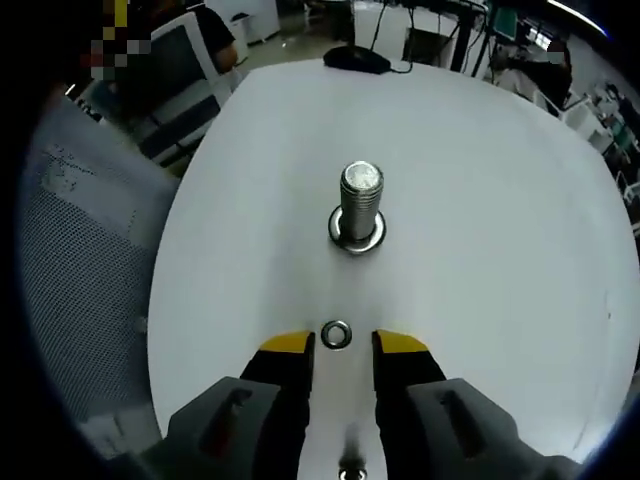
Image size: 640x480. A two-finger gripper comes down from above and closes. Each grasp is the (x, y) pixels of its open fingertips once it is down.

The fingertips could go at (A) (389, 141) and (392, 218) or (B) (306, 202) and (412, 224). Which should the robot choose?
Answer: B

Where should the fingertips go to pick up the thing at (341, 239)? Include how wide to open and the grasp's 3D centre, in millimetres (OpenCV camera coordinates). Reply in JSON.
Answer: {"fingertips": [[320, 208], [397, 218]], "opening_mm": 42, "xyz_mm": [13, -14, 113]}

